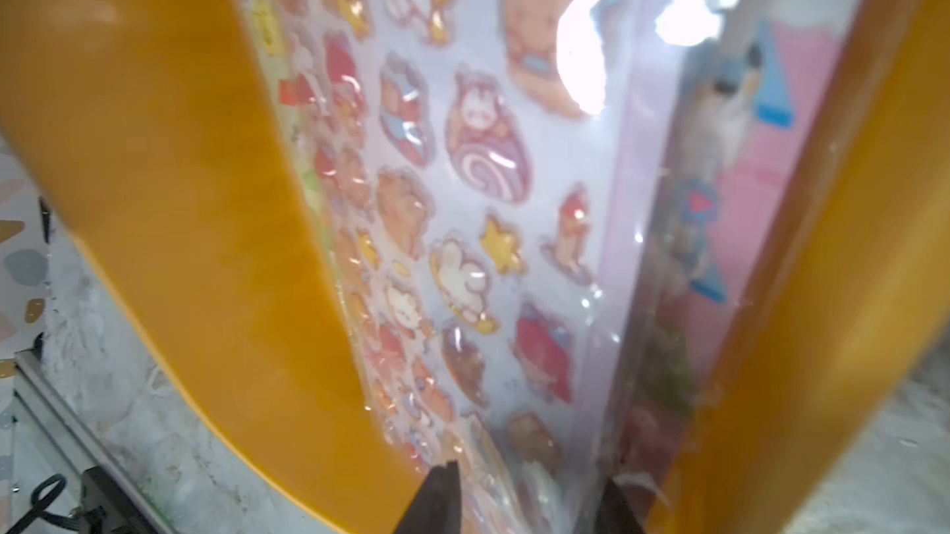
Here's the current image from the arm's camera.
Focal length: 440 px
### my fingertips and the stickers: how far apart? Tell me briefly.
It measures 6.8 centimeters.

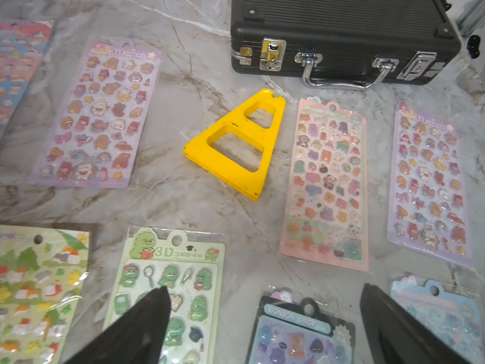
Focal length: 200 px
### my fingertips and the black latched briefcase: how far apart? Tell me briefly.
It measures 27.4 centimeters.

